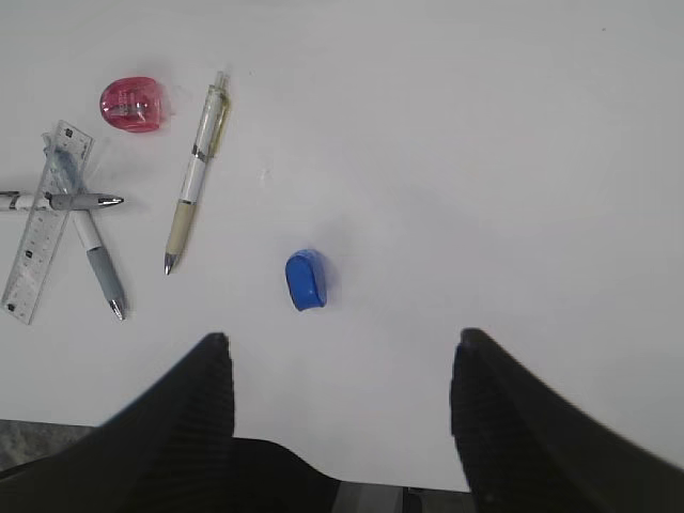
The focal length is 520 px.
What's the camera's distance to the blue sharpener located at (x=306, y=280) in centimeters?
Approximately 33.6cm.
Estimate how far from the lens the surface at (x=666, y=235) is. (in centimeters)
That's 33.5cm.
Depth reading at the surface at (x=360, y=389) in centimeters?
The surface at (x=360, y=389) sits about 36.6cm away.
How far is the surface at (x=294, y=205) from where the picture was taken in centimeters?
About 37.2cm.
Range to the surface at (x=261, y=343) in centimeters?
37.7cm.
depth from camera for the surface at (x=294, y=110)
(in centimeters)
Close to 37.0cm.
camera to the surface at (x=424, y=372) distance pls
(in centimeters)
35.9cm.
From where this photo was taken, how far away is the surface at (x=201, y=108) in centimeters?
38.1cm or so.
